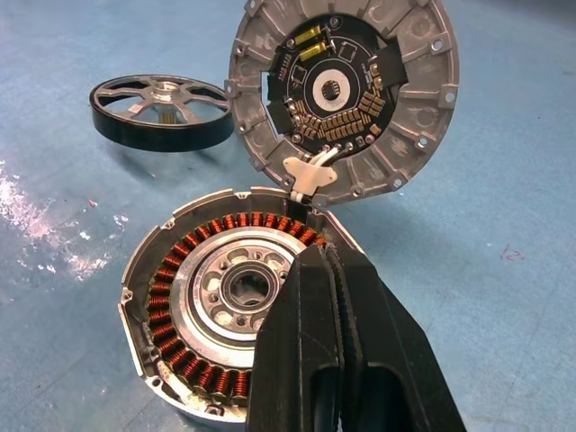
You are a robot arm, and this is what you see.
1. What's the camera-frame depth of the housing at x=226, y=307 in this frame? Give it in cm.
The depth is 13.2 cm.
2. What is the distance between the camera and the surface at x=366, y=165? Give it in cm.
The surface at x=366, y=165 sits about 14.3 cm away.
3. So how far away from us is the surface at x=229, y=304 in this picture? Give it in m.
Depth: 0.133 m.
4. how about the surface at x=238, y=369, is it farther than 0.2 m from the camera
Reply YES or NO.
NO
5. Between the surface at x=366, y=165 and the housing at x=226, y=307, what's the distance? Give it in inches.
About 3.1 in, straight-line.
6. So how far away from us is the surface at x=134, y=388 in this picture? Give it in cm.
Looks like 14.2 cm.
